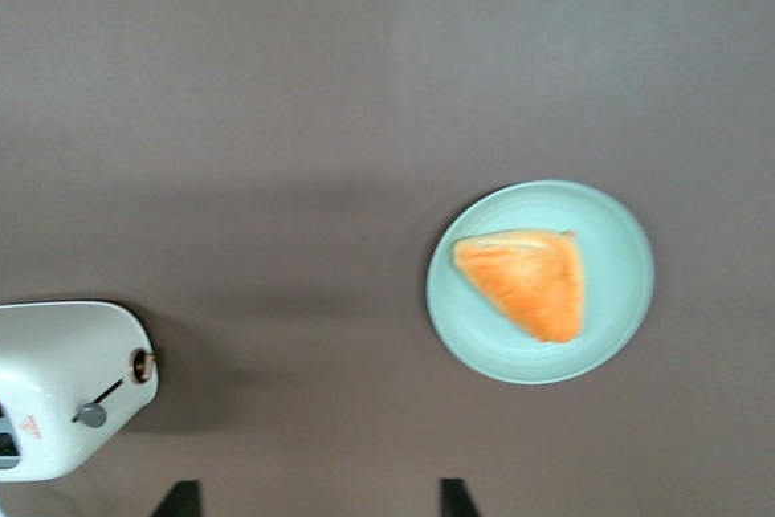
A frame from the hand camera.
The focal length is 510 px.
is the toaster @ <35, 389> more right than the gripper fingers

nope

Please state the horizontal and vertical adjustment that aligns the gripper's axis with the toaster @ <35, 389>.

Shift 10.4 inches to the left and 1.9 inches down.

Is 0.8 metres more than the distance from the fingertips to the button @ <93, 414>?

yep

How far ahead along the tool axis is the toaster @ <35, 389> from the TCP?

Roughly 10.5 inches ahead of the tips.

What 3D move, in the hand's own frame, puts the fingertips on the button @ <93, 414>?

In the gripper frame, the offset from the fingertips to the button @ <93, 414> is 8.9 inches to the left, 3.0 inches down and 11.3 inches forward.

